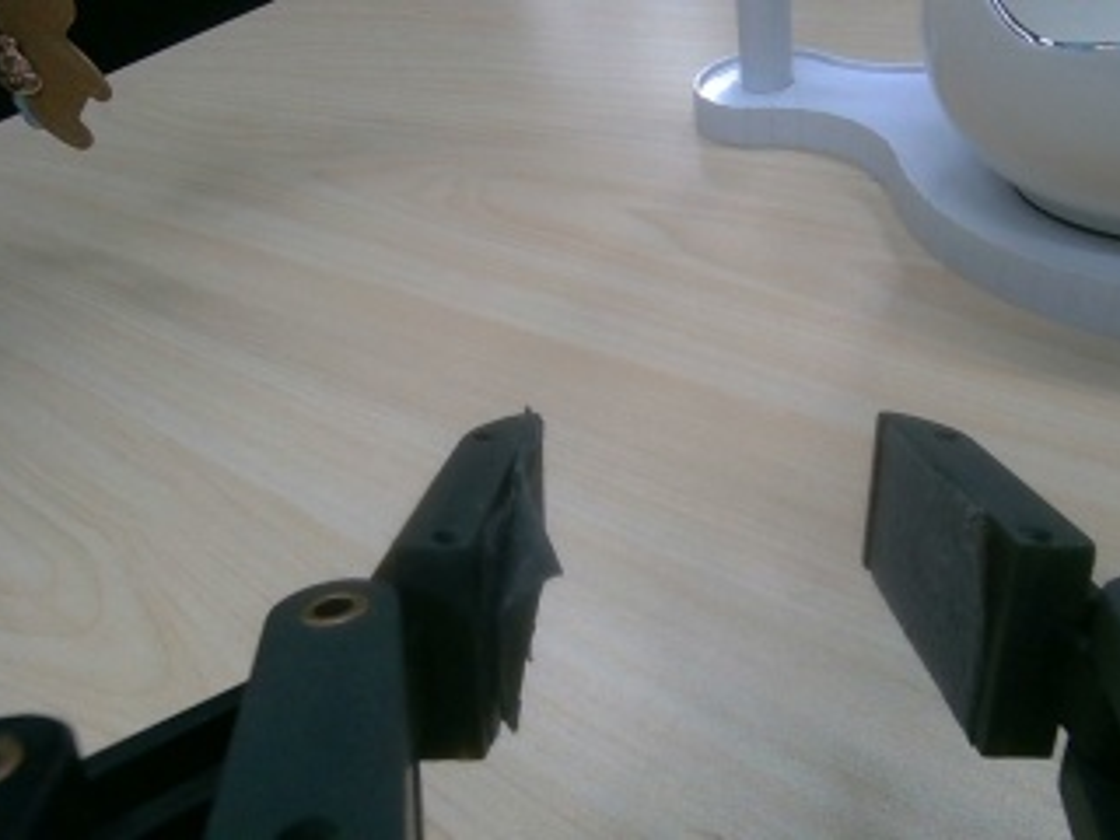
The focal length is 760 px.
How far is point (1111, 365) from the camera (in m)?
0.185
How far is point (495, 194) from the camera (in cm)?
29.8
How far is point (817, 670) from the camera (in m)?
0.145
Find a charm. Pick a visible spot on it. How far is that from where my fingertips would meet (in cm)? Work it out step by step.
Where the fingertips would meet: at (699, 463), depth ≈ 11.2 cm
Charm: at (47, 71), depth ≈ 27.5 cm
Ahead = object depth - fingertip depth = 27.5 - 11.2 = 16.3 cm
Right of the fingertips ≈ -22.4 cm
Down from the fingertips ≈ -13.3 cm
Total distance = sqrt(ahead^2 + right^2 + down^2) = sqrt(16.3^2 + (-22.4)^2 + (-13.3)^2) = 30.7 cm
